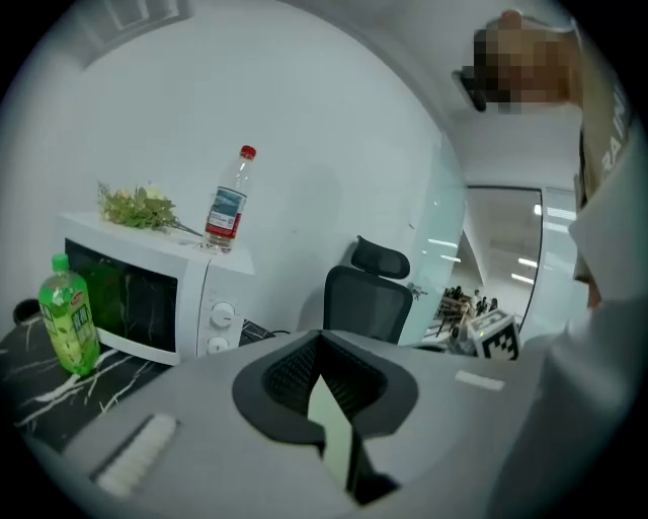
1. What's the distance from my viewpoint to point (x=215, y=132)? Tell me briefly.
39.1 centimeters from the camera.
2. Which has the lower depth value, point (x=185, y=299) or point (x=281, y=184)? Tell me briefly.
Point (x=185, y=299) sits closer.
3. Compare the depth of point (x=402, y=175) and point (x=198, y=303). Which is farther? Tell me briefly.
Point (x=402, y=175) is farther.
